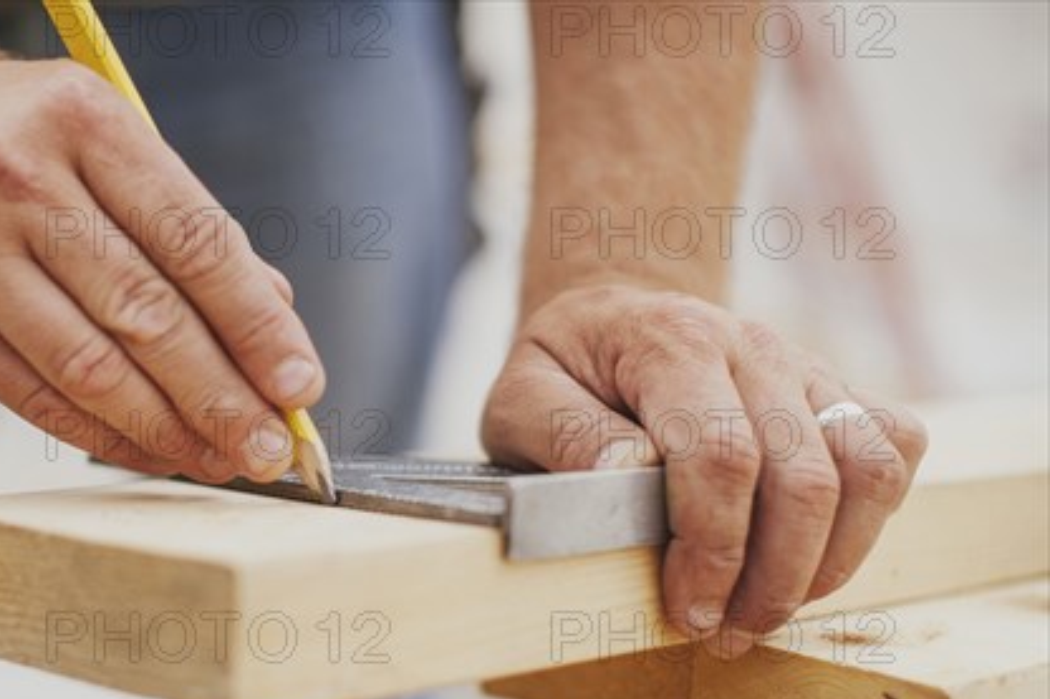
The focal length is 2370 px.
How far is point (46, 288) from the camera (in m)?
0.680
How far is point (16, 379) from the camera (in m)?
0.705
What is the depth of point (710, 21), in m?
0.981
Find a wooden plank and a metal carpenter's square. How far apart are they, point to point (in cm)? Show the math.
Wooden plank: at (377, 586), depth ~ 62.0 cm
Metal carpenter's square: at (503, 503), depth ~ 65.5 cm
Offset across the image ~ 4.2 cm
Depth offset = 65.5 - 62.0 = 3.5 cm
Total distance = sqrt(offset across the image**2 + depth offset**2) = sqrt(4.2**2 + 3.5**2) = 5.5 cm
